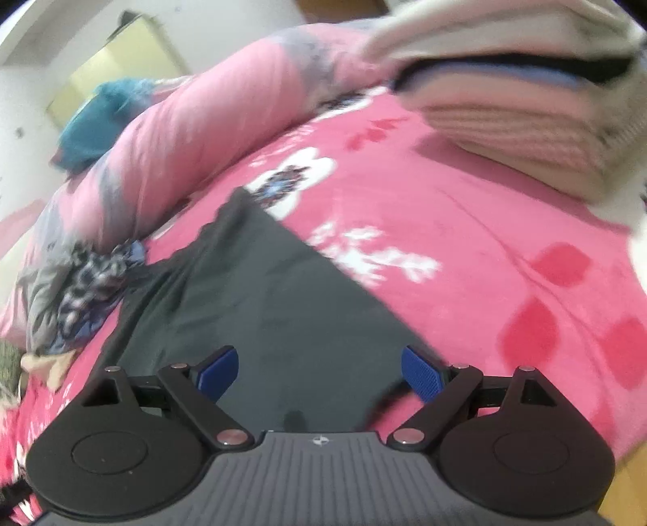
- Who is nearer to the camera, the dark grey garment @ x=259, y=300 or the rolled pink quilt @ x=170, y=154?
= dark grey garment
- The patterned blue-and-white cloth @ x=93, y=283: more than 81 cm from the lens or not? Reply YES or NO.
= NO
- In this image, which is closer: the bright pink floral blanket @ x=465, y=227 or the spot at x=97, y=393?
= spot at x=97, y=393
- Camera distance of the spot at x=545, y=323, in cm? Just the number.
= 14.5
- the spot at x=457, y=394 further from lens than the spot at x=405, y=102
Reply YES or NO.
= NO
